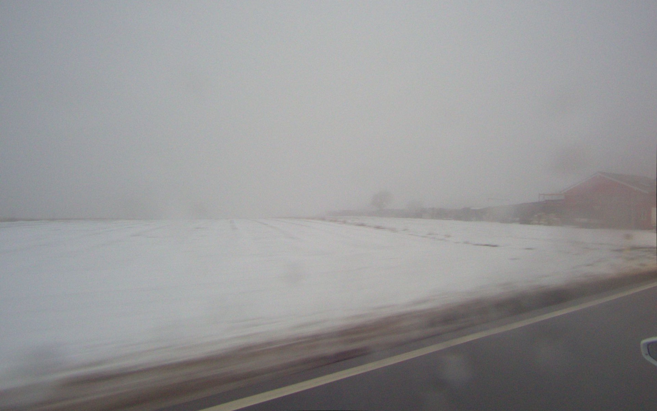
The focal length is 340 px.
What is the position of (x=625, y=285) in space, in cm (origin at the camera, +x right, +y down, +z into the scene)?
(587, 148, 671)

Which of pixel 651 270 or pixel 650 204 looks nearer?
pixel 651 270

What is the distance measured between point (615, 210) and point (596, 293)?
49.0m

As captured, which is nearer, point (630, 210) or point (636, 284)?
point (636, 284)

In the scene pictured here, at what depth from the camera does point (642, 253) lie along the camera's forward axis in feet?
36.6

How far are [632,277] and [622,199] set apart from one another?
46147 mm

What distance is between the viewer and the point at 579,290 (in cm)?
630

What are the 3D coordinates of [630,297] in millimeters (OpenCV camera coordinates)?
(5131, 1479, 5778)

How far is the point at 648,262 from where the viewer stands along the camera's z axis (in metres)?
9.49

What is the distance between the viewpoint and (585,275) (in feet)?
24.1

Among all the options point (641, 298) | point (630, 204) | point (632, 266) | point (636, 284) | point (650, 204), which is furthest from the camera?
point (630, 204)

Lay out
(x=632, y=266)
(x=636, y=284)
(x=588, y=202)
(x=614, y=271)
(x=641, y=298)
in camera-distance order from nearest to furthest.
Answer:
(x=641, y=298)
(x=636, y=284)
(x=614, y=271)
(x=632, y=266)
(x=588, y=202)

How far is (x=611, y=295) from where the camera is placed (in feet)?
19.7

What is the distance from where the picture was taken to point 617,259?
30.9 feet

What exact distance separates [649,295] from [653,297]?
0.16 feet

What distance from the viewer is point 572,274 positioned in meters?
7.32

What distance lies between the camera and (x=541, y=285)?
6.42 m

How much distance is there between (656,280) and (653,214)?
39.5 meters

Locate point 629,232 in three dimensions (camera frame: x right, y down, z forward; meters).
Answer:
(8.79, 0.69, 9.94)

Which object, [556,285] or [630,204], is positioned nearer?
[556,285]

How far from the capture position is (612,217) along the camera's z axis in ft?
144

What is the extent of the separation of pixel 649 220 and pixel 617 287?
40.8 metres

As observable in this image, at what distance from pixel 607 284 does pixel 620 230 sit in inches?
175
